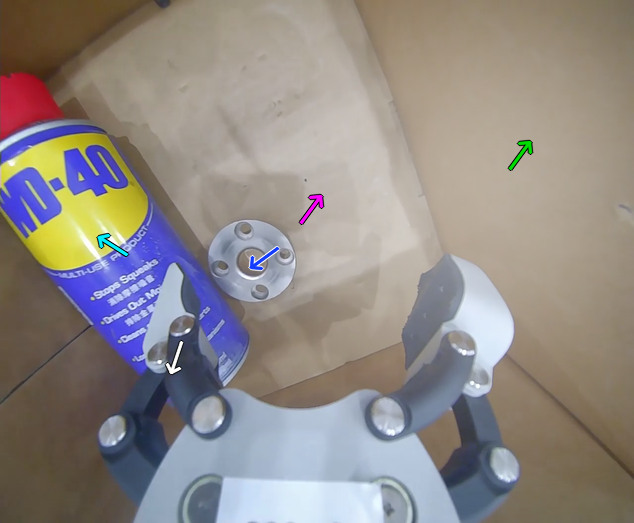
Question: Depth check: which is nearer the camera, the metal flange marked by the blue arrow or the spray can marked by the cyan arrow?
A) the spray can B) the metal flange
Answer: A) the spray can

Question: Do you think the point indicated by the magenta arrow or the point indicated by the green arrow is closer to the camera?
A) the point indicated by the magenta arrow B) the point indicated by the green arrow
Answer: B) the point indicated by the green arrow

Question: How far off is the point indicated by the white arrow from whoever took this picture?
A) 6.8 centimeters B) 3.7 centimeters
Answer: A) 6.8 centimeters

